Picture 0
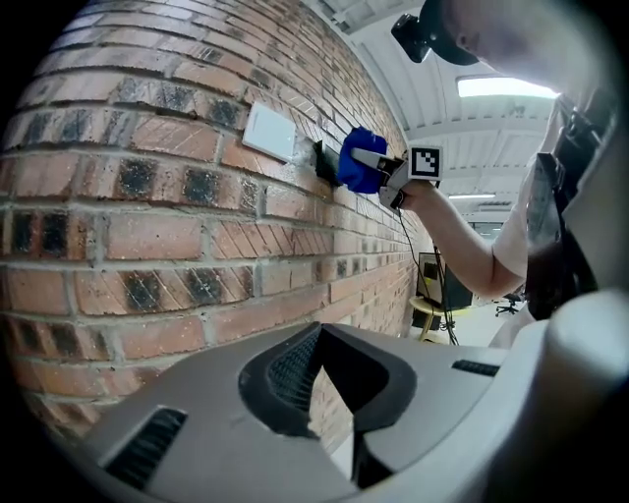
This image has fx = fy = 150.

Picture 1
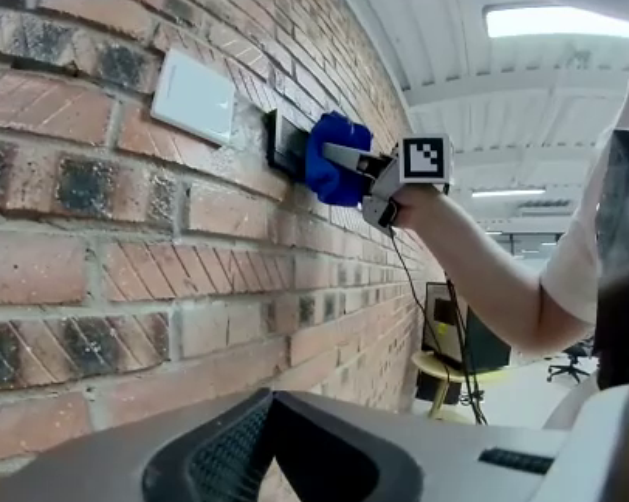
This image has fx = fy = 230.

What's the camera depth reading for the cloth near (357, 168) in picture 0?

Looks like 29.2 centimetres.

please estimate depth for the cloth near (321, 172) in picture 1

Its depth is about 36.5 centimetres.

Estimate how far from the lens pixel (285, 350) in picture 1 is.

Depth: 32.2 centimetres.

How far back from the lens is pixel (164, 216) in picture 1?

17.8 centimetres or so.

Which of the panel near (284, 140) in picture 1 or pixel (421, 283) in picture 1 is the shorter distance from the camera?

The closer one is the panel near (284, 140) in picture 1.

